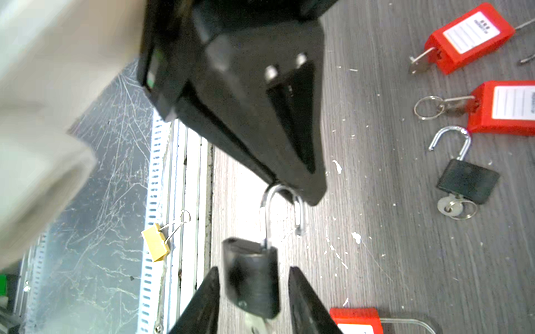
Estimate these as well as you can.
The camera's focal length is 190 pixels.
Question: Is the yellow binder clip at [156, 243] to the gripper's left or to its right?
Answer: left

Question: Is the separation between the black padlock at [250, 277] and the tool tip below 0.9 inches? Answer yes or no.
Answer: yes

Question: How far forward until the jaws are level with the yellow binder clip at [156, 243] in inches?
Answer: 6.0 inches

